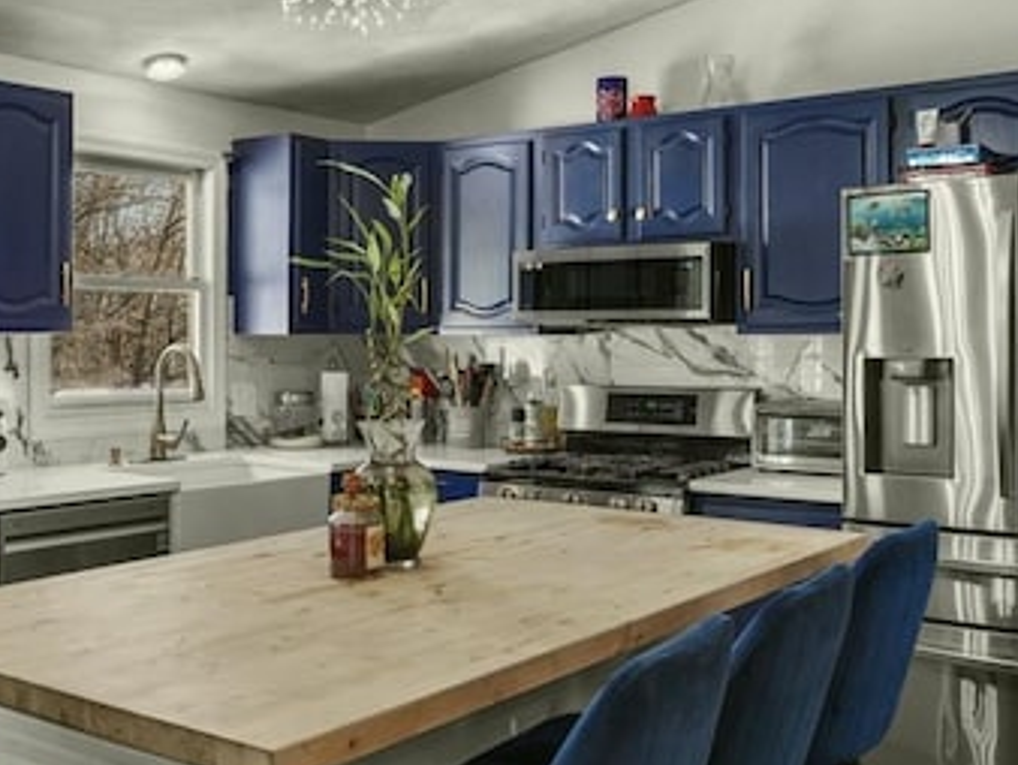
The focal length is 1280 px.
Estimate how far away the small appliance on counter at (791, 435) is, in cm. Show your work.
Opposite edges: (751, 436), (843, 436)
Physical span ≈ 32.0 cm
Apparent span = 843 − 751 = 92 px
Depth = focal length × physical span / apparent span = 1280 × 32.0 / 92 = 445.2 cm
